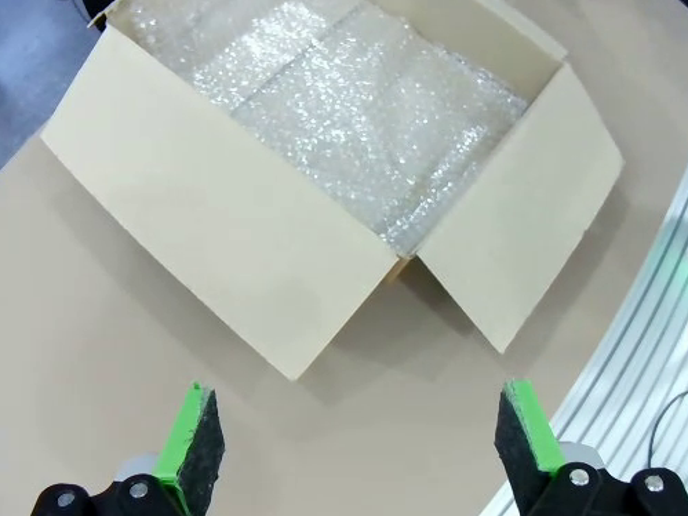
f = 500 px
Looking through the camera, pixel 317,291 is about 366 mm away.
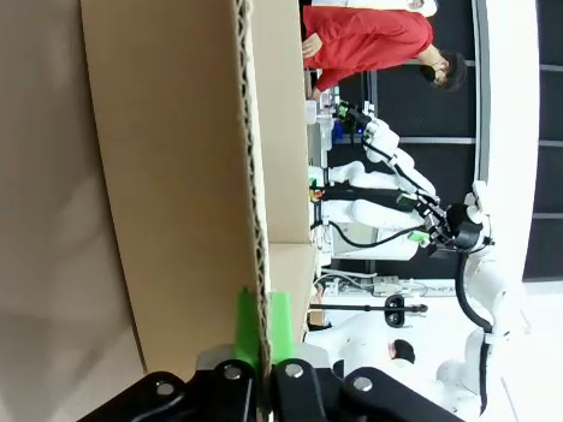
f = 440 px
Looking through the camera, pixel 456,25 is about 4243 mm away.
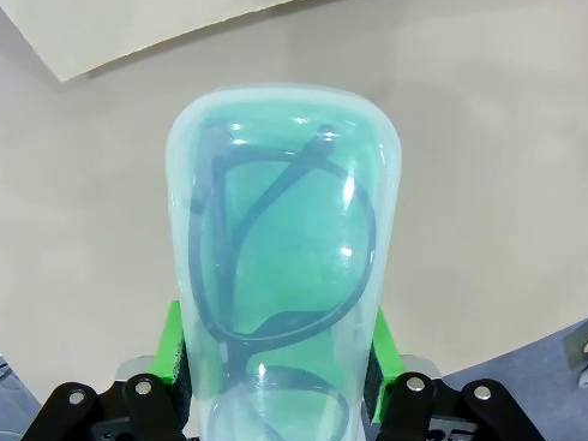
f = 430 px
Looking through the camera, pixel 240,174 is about 101 mm away.
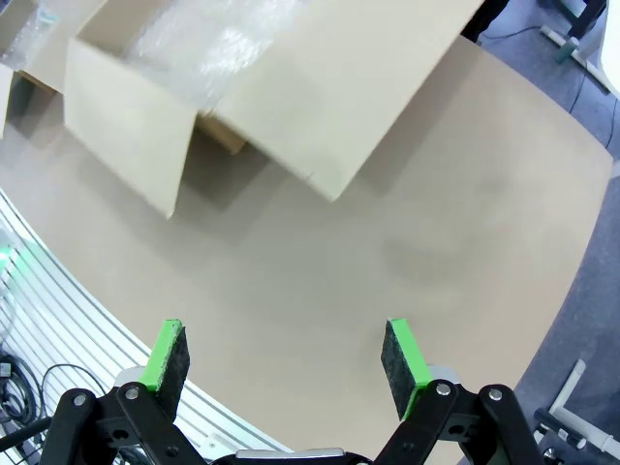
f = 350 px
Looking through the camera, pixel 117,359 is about 553 mm away.
